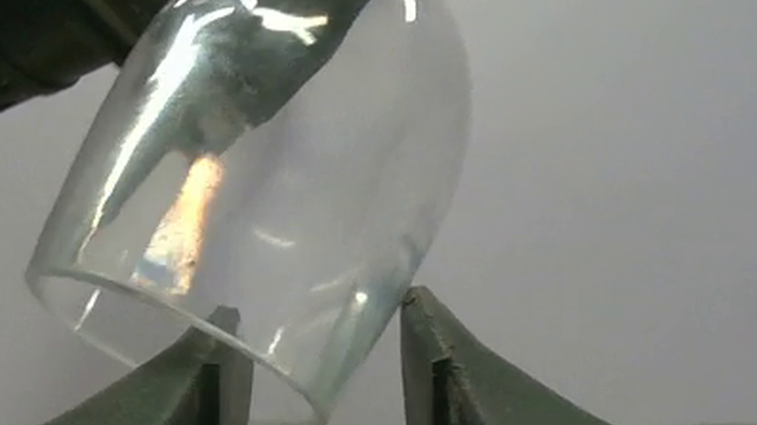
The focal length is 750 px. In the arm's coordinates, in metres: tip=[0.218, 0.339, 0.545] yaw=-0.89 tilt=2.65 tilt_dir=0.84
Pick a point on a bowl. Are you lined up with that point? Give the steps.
Bowl: pixel (281, 136)
Where the gripper would land if it went straight down: (325, 301)
Offset right in the image ≈ -0.011 m
Offset up in the image ≈ -0.001 m
Image right, in the arm's axes = (cos(yaw), sin(yaw)) = (cos(-0.89), sin(-0.89)) = (0.629, -0.777)
Image up, in the arm's axes = (-sin(yaw), cos(yaw)) = (0.777, 0.629)
Move = offset right × image right + offset up × image up = -0.011 × (0.629, -0.777) + (-0.001) × (0.777, 0.629) = (-0.008, 0.008) m
New position = tip + move = (0.218, 0.339) + (-0.008, 0.008) = (0.210, 0.347) m
Length of the move = √((-0.008)² + 0.008²) = 0.011 m
Lined up (within 0.02 m)? 0.011 < 0.02, so yes
